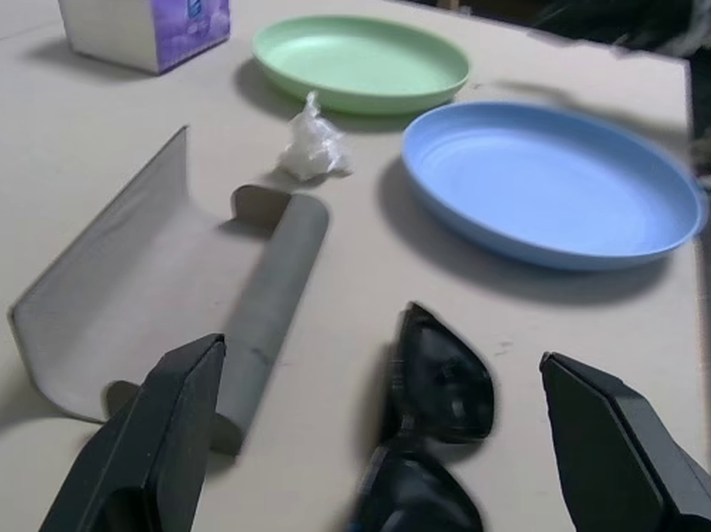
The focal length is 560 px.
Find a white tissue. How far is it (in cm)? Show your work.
Position in the image: (314, 153)
Endpoints: (305, 107), (317, 175)
Size in pixels = sqrt((317 - 305)^2 + (175 - 107)^2) = 69 px
Actual size ≈ 4.2 cm
Distance from the camera = focal length * actual size / size in pixels = 560 * 4.2 / 69 = 34.1 cm
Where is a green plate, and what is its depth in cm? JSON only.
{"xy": [368, 65], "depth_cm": 50.0}
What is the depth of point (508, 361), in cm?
26.8
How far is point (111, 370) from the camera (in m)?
0.237
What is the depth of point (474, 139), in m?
0.413
